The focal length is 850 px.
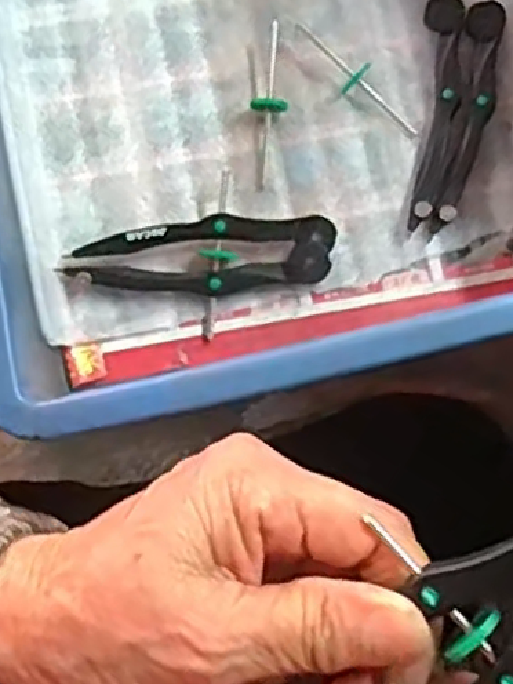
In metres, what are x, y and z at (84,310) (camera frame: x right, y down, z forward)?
(-0.075, -0.014, 0.366)

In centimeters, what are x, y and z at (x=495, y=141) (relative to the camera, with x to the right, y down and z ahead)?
(10.8, -9.1, 38.5)

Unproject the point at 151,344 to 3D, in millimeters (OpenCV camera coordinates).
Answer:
(-46, 1, 367)

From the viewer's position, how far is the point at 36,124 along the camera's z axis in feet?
1.226

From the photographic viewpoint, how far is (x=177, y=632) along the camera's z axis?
0.207 metres

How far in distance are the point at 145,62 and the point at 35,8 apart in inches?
2.29

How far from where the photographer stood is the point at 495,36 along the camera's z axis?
387 mm

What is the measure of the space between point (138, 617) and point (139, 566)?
1.2cm

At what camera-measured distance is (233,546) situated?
22.0 centimetres

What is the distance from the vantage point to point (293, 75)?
1.267 ft

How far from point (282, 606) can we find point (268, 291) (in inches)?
6.98

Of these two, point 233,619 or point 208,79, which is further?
point 208,79

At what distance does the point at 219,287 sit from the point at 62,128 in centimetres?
10.4

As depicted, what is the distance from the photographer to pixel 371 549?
0.223 metres

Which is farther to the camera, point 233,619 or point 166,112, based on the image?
point 166,112

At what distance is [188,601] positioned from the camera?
0.684 feet

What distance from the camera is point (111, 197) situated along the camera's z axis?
37.2cm

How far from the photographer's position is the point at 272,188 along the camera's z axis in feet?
1.237

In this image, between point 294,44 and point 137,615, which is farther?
point 294,44

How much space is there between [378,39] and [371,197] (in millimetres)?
77
